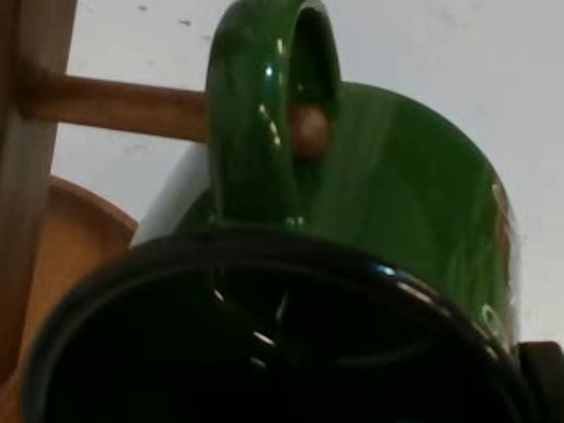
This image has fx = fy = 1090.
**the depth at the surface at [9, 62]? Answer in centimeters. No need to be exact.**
around 21 cm

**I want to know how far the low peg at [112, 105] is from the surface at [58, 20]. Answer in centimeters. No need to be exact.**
around 2 cm

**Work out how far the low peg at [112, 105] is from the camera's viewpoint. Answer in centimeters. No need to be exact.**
around 21 cm

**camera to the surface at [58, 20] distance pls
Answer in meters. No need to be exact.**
around 0.21 m

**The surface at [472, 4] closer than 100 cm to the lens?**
yes

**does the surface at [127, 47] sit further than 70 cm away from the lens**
no

